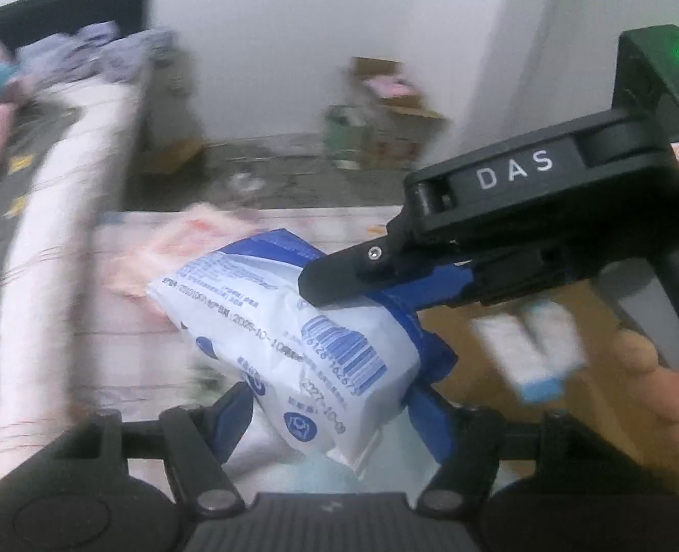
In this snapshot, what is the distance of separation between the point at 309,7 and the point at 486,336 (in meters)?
1.74

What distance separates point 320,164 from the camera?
178.2 centimetres

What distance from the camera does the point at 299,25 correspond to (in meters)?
1.55

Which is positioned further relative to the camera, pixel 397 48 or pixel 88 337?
pixel 397 48

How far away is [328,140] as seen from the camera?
179.2 cm

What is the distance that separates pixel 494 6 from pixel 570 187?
1.68 meters

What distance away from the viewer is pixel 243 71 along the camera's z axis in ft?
5.32

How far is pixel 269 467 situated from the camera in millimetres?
318

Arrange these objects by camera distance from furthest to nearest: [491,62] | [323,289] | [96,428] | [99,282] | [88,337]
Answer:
[491,62]
[99,282]
[88,337]
[323,289]
[96,428]

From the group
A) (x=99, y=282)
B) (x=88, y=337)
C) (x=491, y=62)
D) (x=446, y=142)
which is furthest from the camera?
(x=446, y=142)

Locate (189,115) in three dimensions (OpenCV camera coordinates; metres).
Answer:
(-0.735, -0.802, 1.679)

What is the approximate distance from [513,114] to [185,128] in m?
1.60

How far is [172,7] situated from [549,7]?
65.48 inches

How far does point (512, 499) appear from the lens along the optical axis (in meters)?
0.05

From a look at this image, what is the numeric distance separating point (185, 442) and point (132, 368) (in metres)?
0.34

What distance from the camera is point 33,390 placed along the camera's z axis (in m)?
0.25

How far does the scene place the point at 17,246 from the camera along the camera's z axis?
400 millimetres

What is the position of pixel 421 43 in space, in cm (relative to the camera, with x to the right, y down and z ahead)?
(41.7, -119.0, 166.6)

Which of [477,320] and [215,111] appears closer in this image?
[477,320]

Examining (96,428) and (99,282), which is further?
(99,282)

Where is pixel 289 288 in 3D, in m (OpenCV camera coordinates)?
(-0.019, 0.005, 0.146)

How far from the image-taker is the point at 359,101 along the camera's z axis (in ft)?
5.83

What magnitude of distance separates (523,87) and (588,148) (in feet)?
6.04
